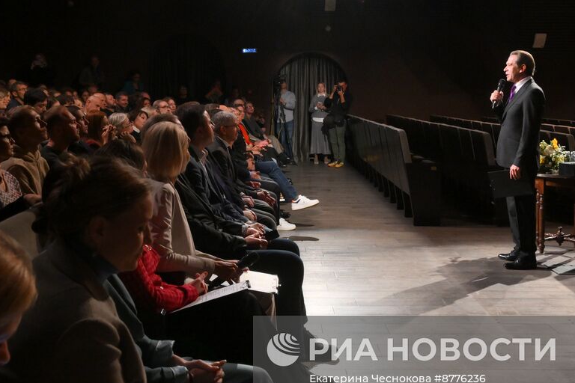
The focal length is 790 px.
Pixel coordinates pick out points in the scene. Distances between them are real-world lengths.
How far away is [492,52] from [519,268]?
9.32 m

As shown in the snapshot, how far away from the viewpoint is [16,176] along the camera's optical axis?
333 centimetres

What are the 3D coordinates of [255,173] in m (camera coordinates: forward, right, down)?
(7.02, -0.29, -0.17)

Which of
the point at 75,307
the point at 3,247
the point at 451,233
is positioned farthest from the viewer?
the point at 451,233

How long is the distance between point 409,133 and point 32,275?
32.2 ft

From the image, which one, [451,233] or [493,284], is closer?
[493,284]

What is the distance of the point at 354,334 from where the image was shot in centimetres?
384

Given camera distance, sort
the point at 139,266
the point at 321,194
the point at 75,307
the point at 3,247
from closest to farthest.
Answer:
the point at 3,247
the point at 75,307
the point at 139,266
the point at 321,194

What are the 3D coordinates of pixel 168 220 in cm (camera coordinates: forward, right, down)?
(281, -43, 10)

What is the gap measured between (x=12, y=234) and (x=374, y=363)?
6.22 feet

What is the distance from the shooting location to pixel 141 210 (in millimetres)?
1669

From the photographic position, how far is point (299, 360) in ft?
9.74

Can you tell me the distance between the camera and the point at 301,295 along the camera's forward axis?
11.5 ft

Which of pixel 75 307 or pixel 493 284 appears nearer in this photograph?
pixel 75 307

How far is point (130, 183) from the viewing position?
5.42 feet

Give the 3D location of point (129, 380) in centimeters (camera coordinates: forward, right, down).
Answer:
(155, -31, 37)

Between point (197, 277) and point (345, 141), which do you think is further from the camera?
point (345, 141)

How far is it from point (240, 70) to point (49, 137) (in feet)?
35.0

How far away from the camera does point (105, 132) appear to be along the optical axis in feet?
15.3

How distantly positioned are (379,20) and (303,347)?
11.7 meters

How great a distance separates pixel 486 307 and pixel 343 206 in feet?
12.6

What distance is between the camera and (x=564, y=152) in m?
5.66

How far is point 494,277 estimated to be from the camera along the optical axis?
16.5 ft
